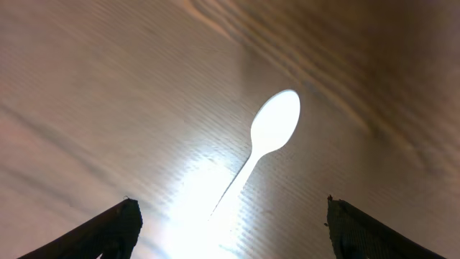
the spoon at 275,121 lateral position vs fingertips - 1.6 in to the right
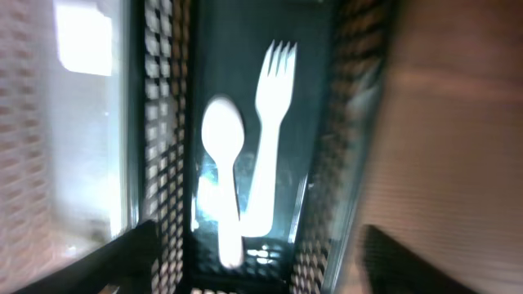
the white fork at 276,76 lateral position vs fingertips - 0.5 in to the right
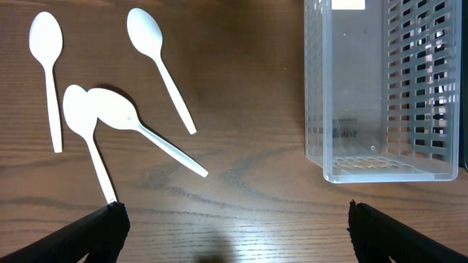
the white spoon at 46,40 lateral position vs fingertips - 8.9 in to the left
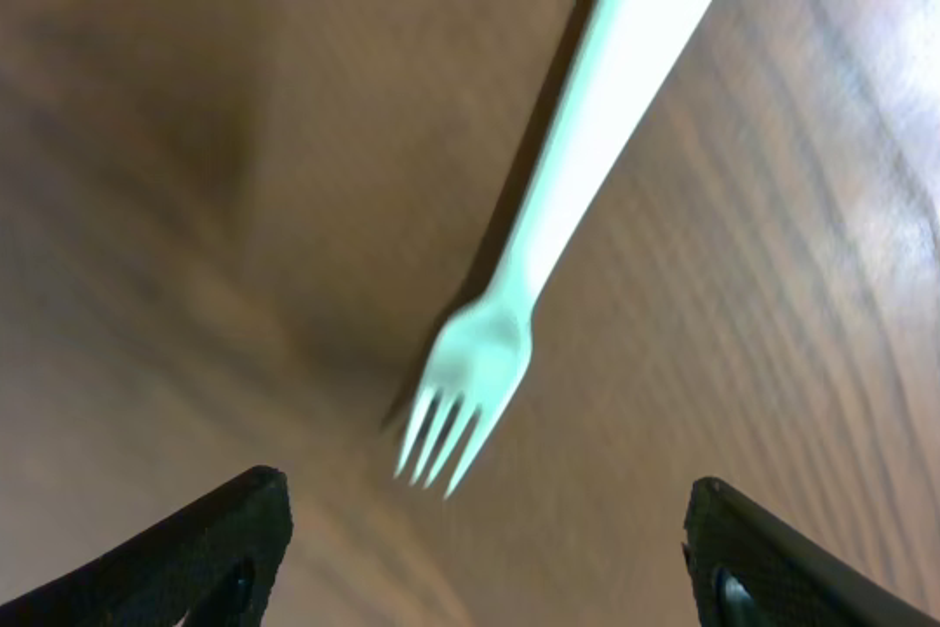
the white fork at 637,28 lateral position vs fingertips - 1.3 in to the right
